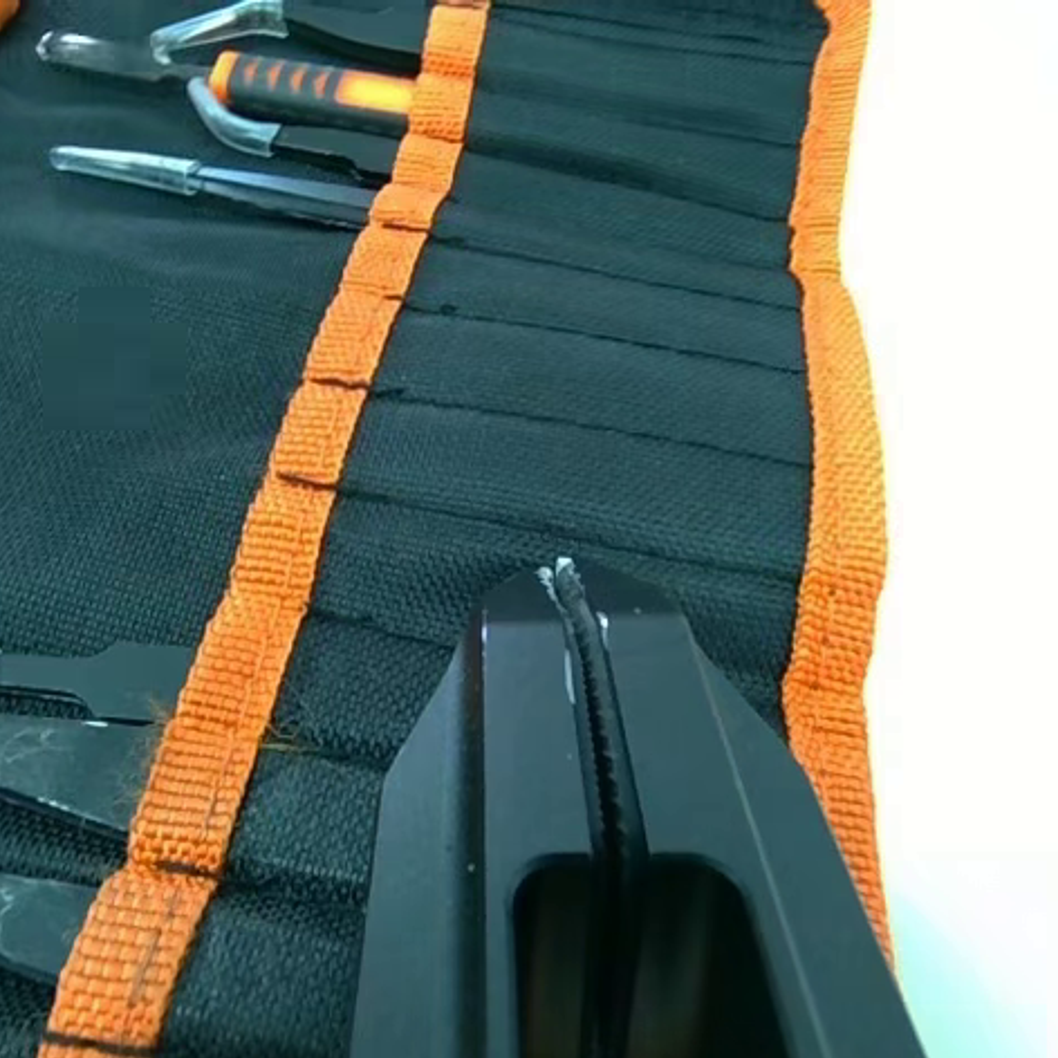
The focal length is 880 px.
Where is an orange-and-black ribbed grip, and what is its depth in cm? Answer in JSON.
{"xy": [265, 88], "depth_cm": 16.2}
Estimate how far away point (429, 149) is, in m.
0.157
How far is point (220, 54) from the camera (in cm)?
16.8
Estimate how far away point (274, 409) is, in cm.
12.4
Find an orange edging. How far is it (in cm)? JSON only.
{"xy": [843, 570], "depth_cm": 10.6}
